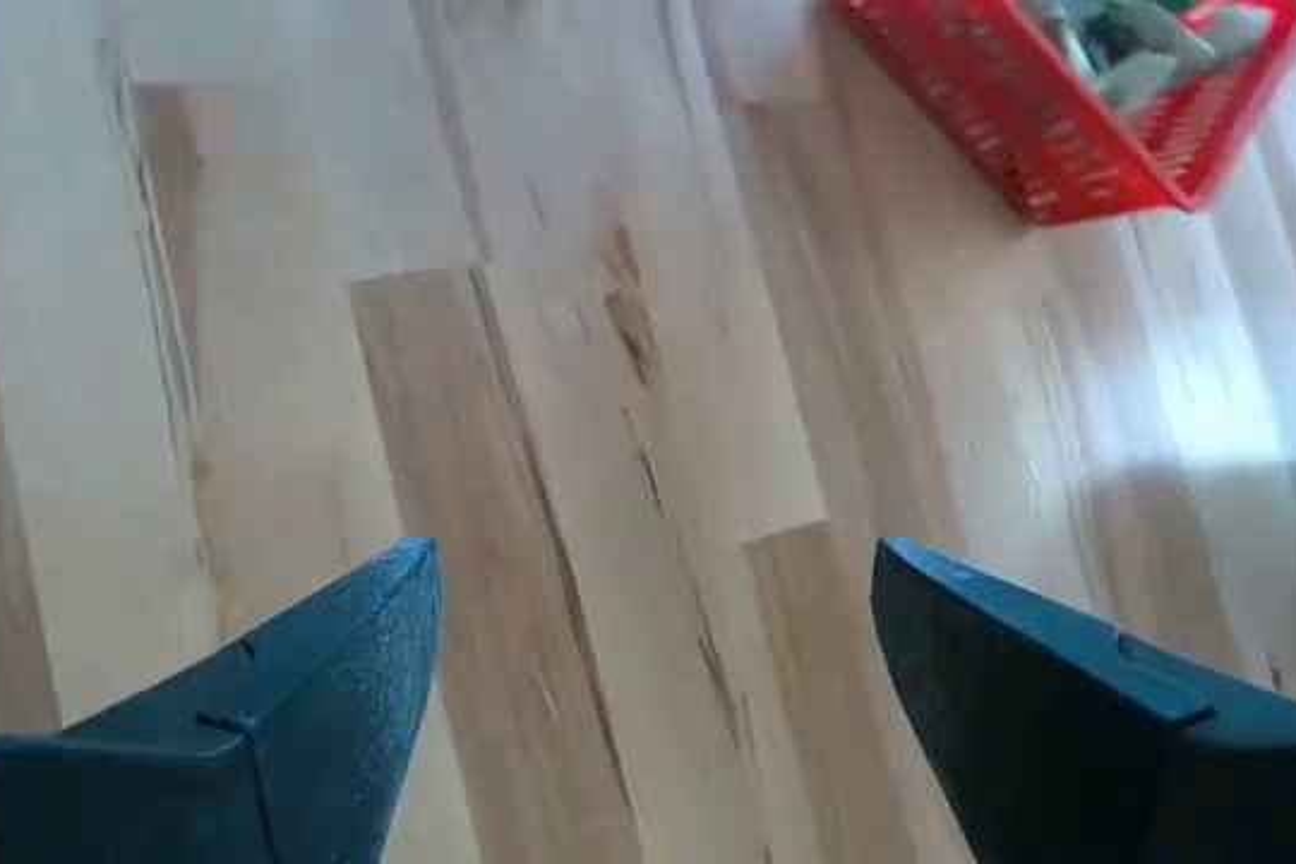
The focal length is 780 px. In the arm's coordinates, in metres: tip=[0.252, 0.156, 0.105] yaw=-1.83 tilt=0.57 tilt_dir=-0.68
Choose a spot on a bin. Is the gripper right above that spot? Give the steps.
Bin: at (1062, 109)
Where the gripper would land: (524, 561)
Error right in the picture ≈ 0.165 m
Error up in the picture ≈ 0.143 m
Picture right, in the arm's axes = (cos(yaw), sin(yaw)) = (cos(-1.83), sin(-1.83)) = (-0.256, -0.967)
Picture up, in the arm's axes = (-sin(yaw), cos(yaw)) = (0.967, -0.256)
Move = error right × picture right + error up × picture up = 0.165 × (-0.256, -0.967) + 0.143 × (0.967, -0.256) = (0.096, -0.196) m
New position = tip + move = (0.252, 0.156) + (0.096, -0.196) = (0.348, -0.040) m
Distance to move = √(0.096² + (-0.196)²) = 0.218 m
Lined up (within 0.02 m)? 0.218 ≥ 0.02, so no
